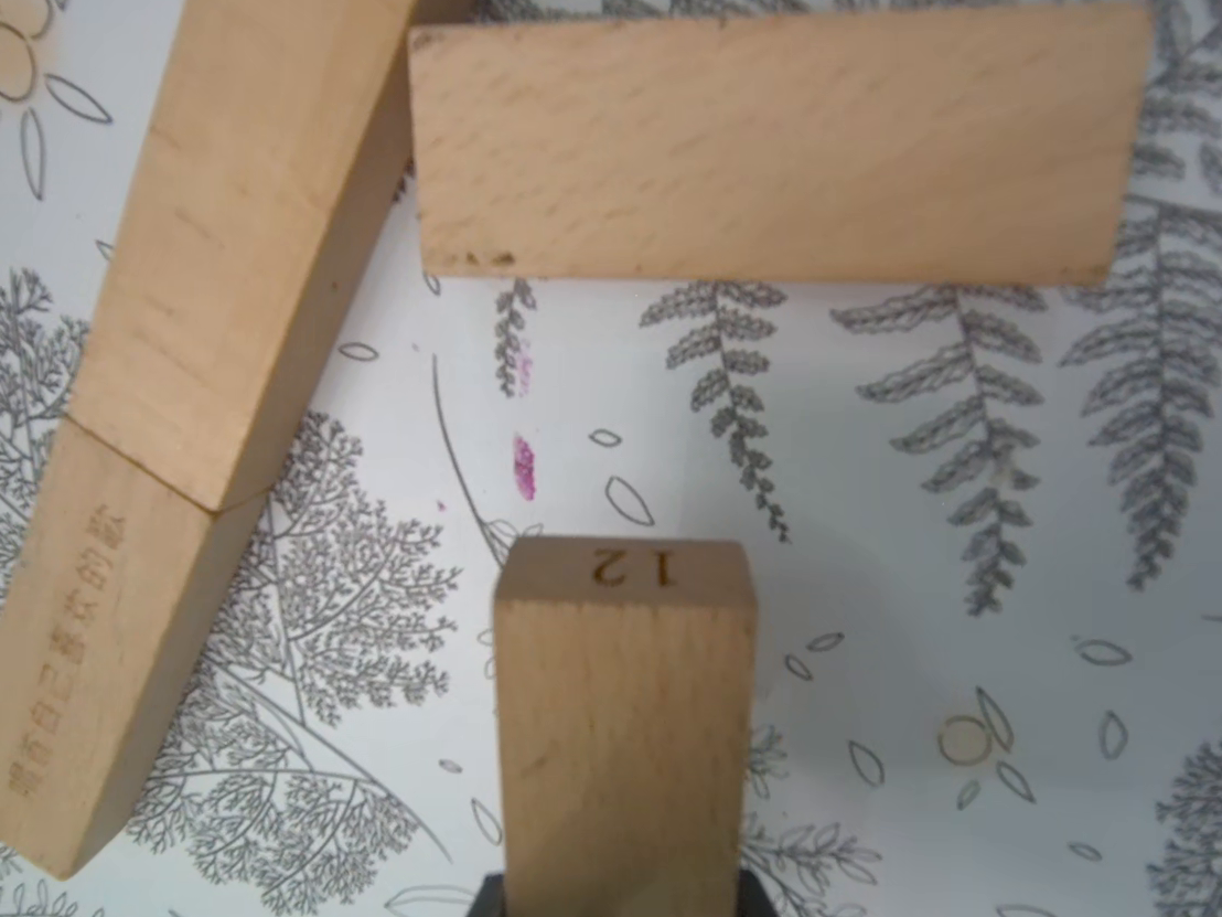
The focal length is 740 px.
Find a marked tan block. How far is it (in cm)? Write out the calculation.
Location: (896, 146)
Opposite edges: (418, 167), (1131, 142)
Apparent span = sqrt((1131 - 418)^2 + (167 - 142)^2) = 713 px
True span ≈ 7.5 cm
Depth = focal length * true span / apparent span = 740 * 7.5 / 713 = 7.8 cm
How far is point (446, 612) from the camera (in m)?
0.12
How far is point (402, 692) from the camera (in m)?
0.12
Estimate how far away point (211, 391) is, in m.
0.10
